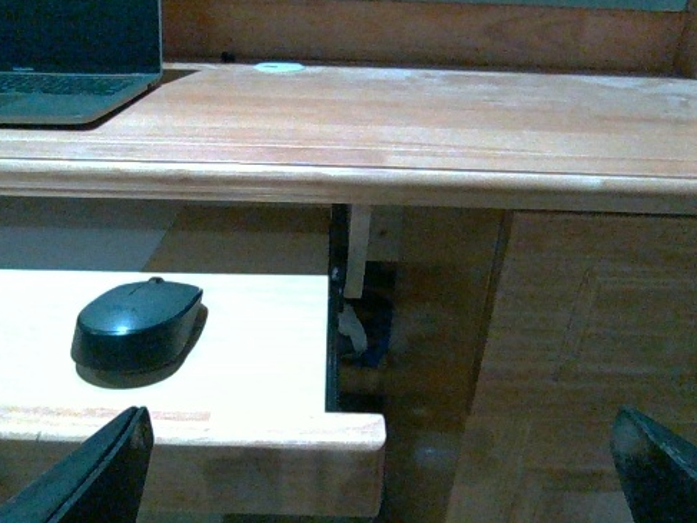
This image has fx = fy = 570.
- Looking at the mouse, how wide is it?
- Roughly 2.4 in.
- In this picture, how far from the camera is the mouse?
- Roughly 11.6 in.
